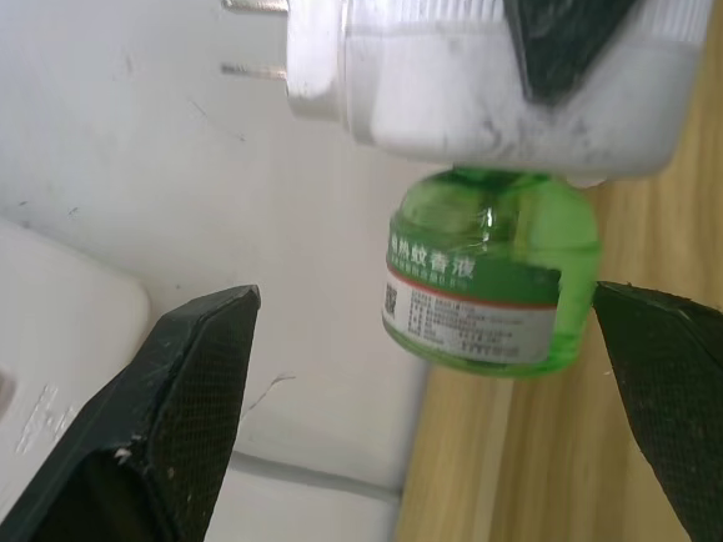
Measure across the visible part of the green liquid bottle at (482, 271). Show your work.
Physical size ≈ 4.0 cm
Endpoints: (387, 263), (594, 282)
Size in pixels = sqrt((594 - 387)^2 + (282 - 263)^2) = 208 px
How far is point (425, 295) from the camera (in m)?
0.090
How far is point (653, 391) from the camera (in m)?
0.079
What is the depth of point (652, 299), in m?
0.083
